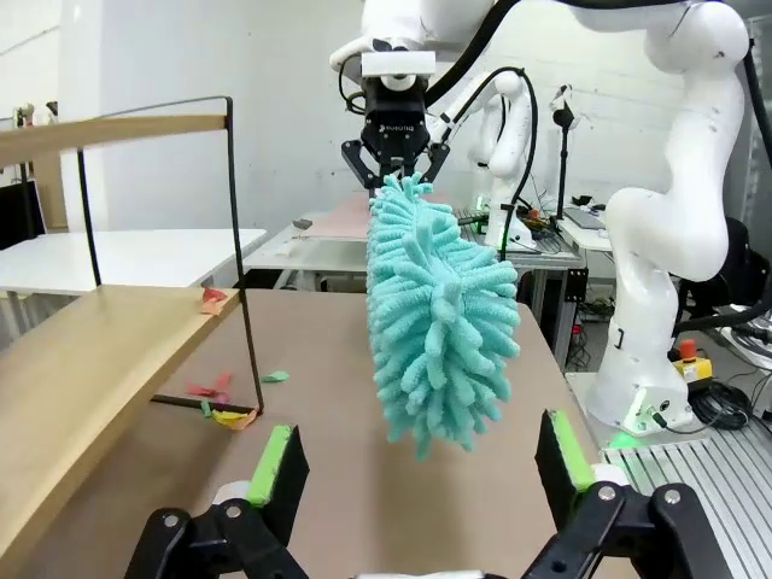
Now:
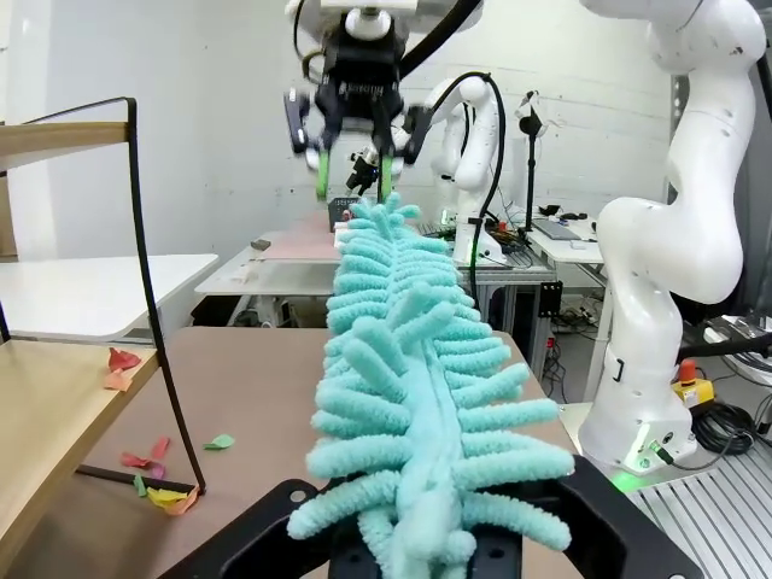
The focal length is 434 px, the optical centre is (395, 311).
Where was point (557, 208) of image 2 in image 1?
[589, 198]
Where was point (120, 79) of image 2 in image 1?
[169, 63]
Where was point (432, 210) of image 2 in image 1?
[468, 196]
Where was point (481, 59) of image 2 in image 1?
[520, 52]
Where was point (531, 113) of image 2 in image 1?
[564, 107]
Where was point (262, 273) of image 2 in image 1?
[304, 249]
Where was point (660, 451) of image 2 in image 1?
[655, 415]
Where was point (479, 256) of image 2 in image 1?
[510, 240]
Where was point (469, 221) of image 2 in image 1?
[502, 207]
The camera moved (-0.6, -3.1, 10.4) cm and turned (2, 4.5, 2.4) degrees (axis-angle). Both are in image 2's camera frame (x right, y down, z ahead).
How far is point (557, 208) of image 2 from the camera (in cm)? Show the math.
Same point in image 1: (589, 198)
Lens distortion: too large to triangulate
Depth ≈ 243.9 cm
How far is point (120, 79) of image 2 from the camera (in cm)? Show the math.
Same point in image 1: (169, 63)
Lens distortion: too large to triangulate
Depth ≈ 155.8 cm
